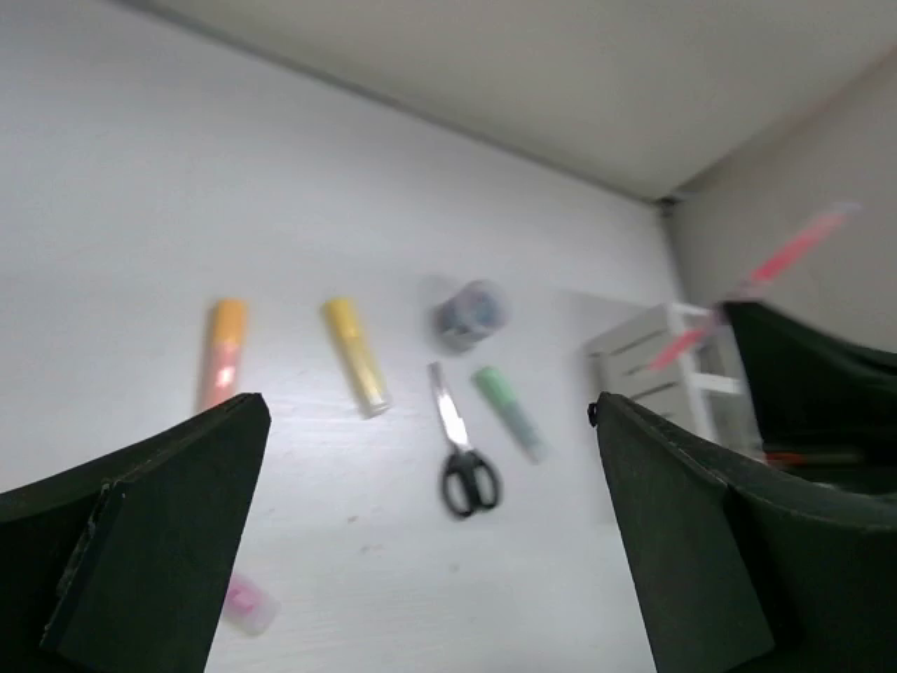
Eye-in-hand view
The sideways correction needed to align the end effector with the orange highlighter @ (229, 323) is 17.9 centimetres to the left.
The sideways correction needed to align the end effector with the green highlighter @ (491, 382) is 4.8 centimetres to the right.
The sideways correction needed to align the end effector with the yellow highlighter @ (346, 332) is 9.2 centimetres to the left.
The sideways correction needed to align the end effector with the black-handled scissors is 2.2 centimetres to the right.
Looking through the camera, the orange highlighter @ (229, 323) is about 45.4 centimetres away.
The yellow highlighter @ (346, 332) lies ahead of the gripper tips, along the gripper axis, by 25.0 centimetres.
